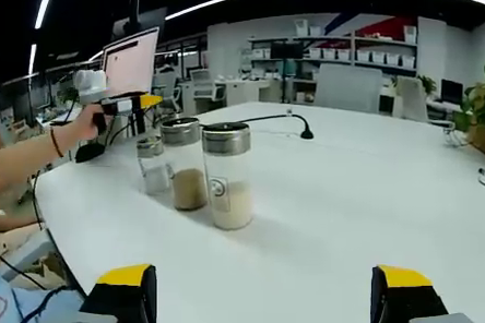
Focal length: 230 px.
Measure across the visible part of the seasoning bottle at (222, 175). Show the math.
Physical size ≈ 4.8 cm
Edges: (206, 176), (248, 175)
Apparent size = √((248 - 206)² + (176 - 175)²) = 42 px
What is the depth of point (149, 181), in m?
0.350
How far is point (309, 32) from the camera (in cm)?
475.0
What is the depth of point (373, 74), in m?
1.304
